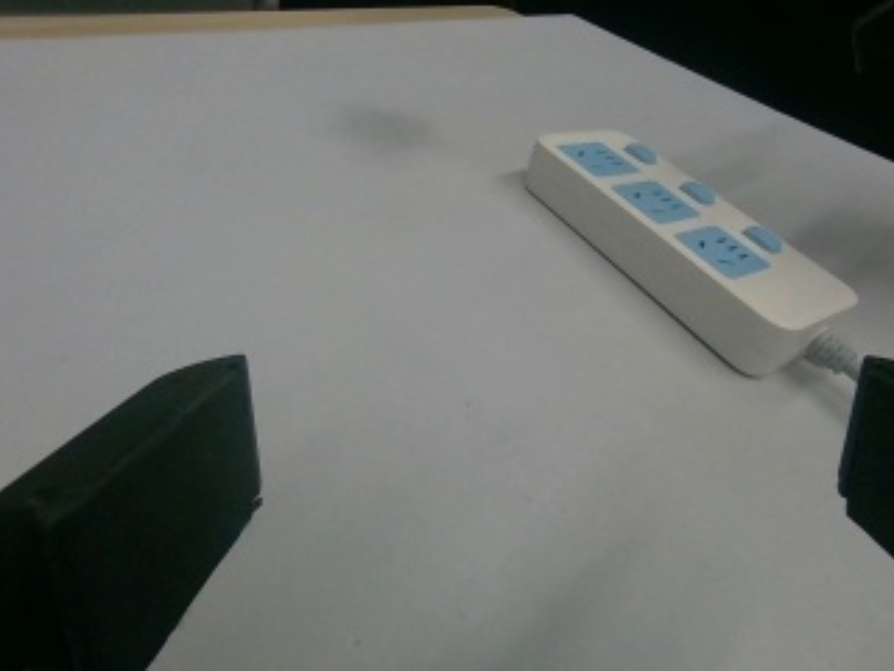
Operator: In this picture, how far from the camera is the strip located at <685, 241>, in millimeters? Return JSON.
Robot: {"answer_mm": 270}
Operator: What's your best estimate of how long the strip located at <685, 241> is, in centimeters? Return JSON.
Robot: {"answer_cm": 16.2}
